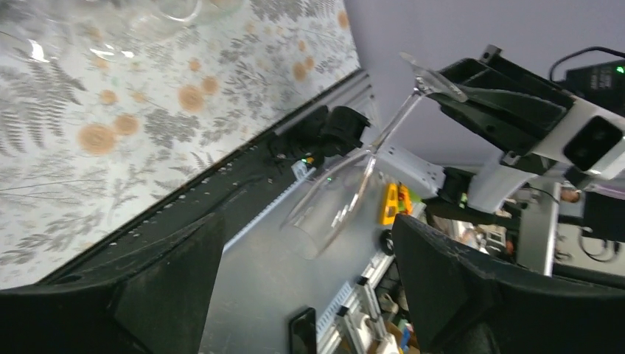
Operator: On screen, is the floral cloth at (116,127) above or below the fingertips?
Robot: Above
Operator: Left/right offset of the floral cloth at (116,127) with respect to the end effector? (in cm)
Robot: Left: 26.4 centimetres
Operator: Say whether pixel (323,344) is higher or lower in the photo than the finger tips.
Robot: Lower
